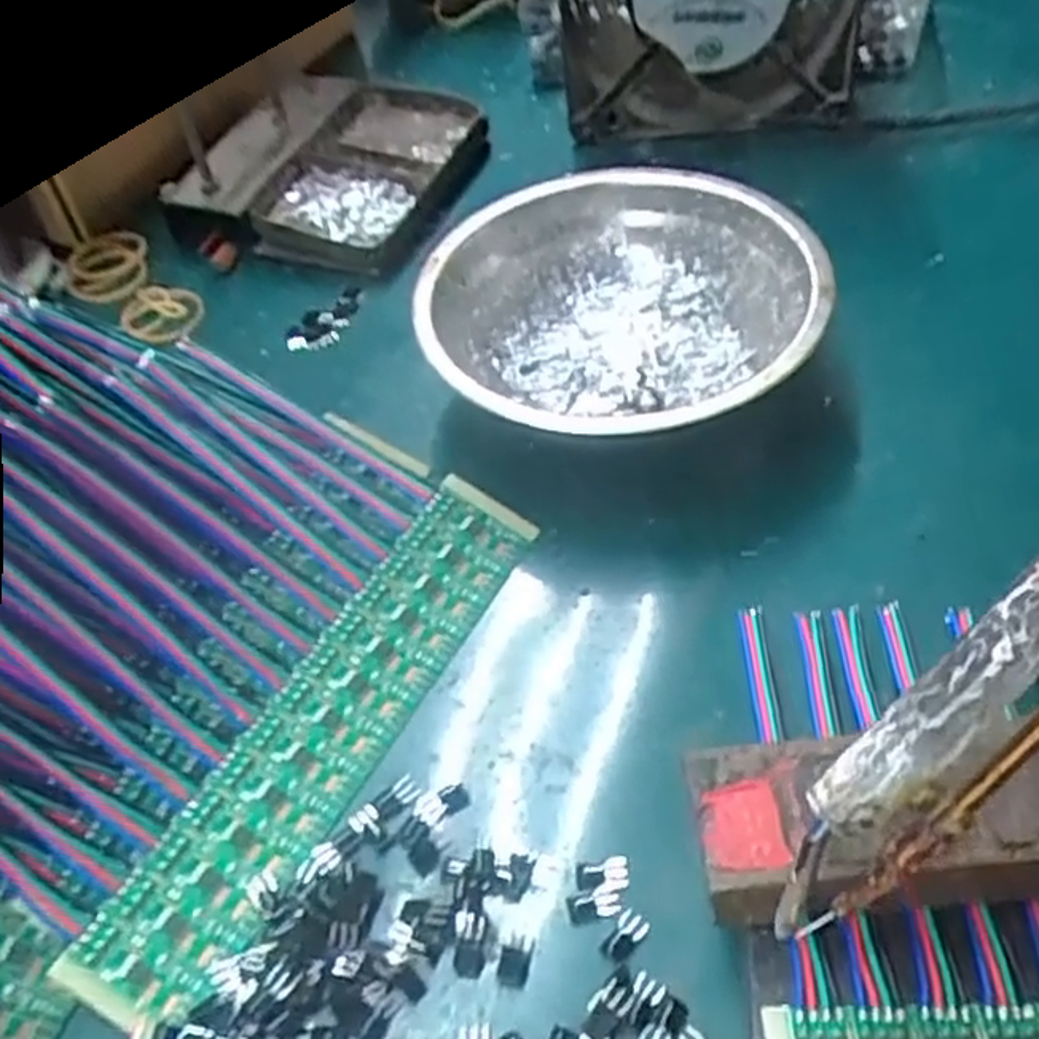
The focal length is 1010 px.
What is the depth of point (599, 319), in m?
0.307
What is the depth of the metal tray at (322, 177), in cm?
42.8
